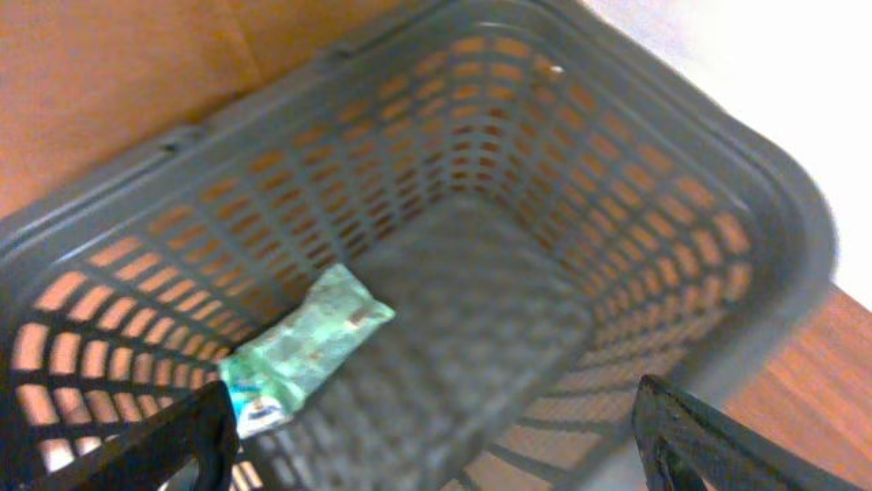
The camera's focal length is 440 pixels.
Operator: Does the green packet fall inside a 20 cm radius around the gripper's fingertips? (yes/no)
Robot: no
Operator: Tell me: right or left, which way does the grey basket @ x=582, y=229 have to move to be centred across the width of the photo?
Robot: left
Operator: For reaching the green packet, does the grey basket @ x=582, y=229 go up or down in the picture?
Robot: down
